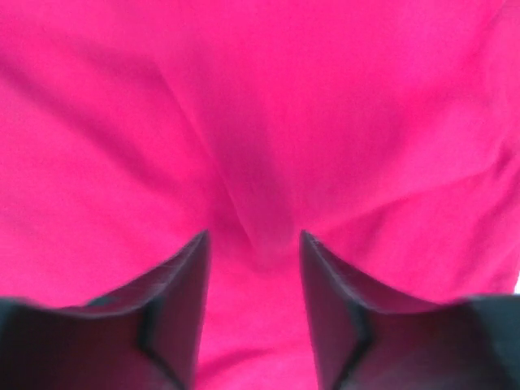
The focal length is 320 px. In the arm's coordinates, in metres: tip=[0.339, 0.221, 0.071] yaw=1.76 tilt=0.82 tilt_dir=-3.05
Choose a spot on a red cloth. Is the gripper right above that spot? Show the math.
Red cloth: pixel (356, 123)
Where the gripper would land: (246, 224)
Error right in the picture ≈ 0.071 m
Error up in the picture ≈ 0.063 m
Picture right, in the arm's axes = (cos(yaw), sin(yaw)) = (cos(1.76), sin(1.76)) = (-0.188, 0.982)
Picture up, in the arm's axes = (-sin(yaw), cos(yaw)) = (-0.982, -0.188)
Move = error right × picture right + error up × picture up = 0.071 × (-0.188, 0.982) + 0.063 × (-0.982, -0.188) = (-0.075, 0.058) m
New position = tip + move = (0.339, 0.221) + (-0.075, 0.058) = (0.264, 0.279) m
Length of the move = √((-0.075)² + 0.058²) = 0.095 m
Lined up (within 0.02 m)? 0.095 ≥ 0.02, so no
